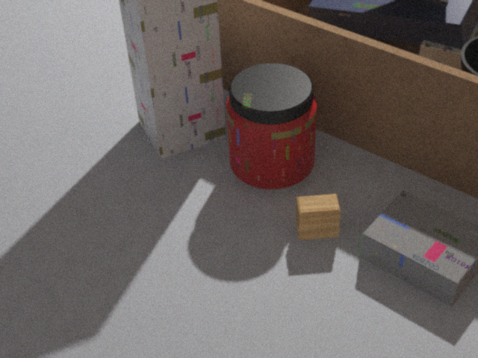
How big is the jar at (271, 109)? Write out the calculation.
Physical span ≈ 11.6 cm
Opposite edges: (271, 63), (271, 189)
Span in the image = 189 - 63 = 126 px
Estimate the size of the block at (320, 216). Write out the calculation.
Physical span ≈ 3.7 cm
Opposite edges: (296, 218), (340, 215)
Span in the image = sqrt((340 - 296)^2 + (218 - 215)^2) = 44 px
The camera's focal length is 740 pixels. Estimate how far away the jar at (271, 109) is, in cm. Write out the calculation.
Depth = focal length * physical span / span in the image = 740 * 11.6 / 126 = 68.1 cm
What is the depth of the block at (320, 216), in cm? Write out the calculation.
Depth = focal length * physical span / span in the image = 740 * 3.7 / 44 = 62.2 cm
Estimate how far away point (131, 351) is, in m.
0.576
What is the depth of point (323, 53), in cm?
69.7
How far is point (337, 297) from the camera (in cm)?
60.6
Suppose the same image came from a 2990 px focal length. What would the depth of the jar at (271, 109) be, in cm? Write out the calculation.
Depth = focal length * physical span / span in the image = 2990 * 11.6 / 126 = 275.3 cm
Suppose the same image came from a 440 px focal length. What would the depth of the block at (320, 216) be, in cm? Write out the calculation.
Depth = focal length * physical span / span in the image = 440 * 3.7 / 44 = 37.0 cm
